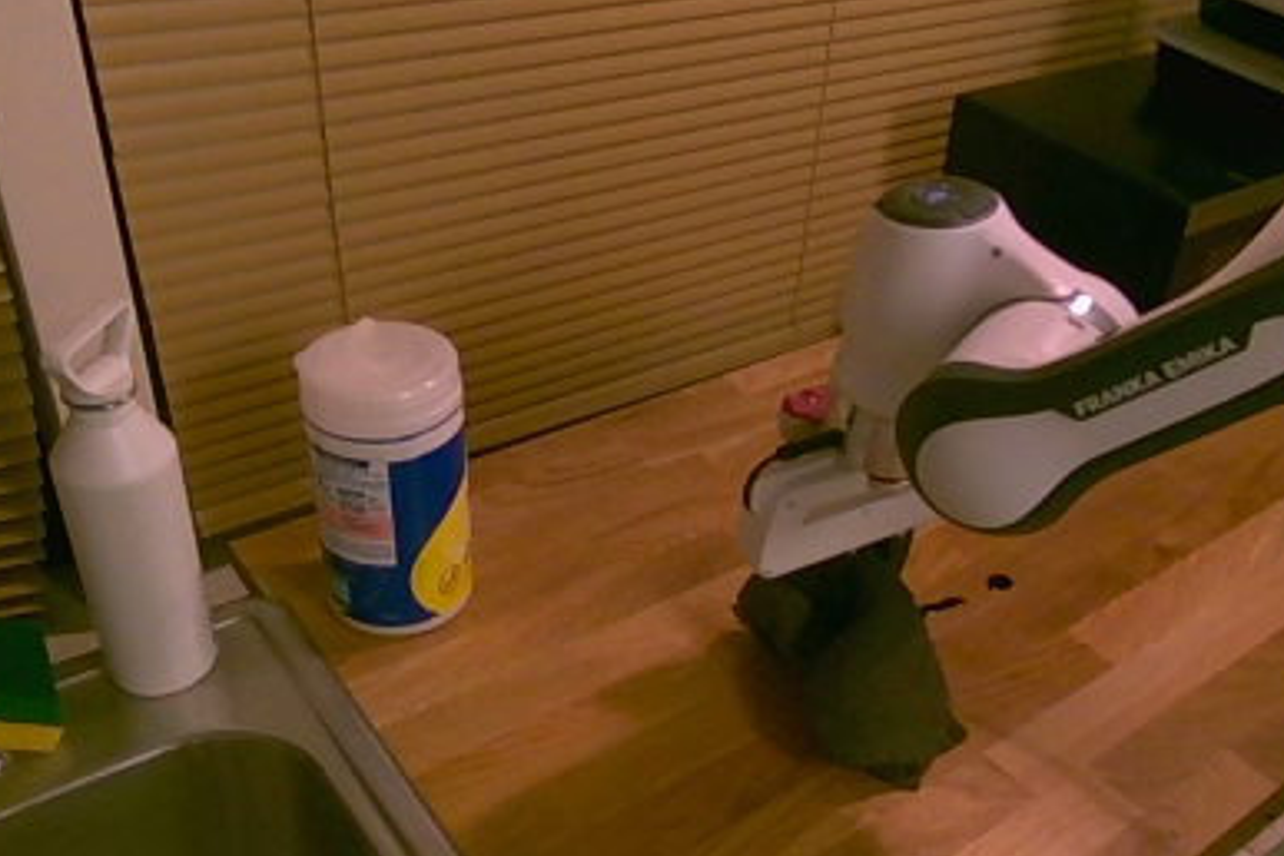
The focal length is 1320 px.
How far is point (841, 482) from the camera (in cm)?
82.7
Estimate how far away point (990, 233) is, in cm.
72.3
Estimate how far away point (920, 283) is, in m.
0.732
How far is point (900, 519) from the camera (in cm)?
88.3
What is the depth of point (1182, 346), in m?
0.601
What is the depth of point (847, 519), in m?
0.854
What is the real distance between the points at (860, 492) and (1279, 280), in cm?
33.3
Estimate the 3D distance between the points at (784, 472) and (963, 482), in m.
0.170
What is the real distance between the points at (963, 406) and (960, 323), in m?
0.100
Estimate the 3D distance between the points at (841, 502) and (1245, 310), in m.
0.322
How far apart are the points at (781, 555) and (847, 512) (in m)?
0.051
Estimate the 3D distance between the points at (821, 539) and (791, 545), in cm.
2.3
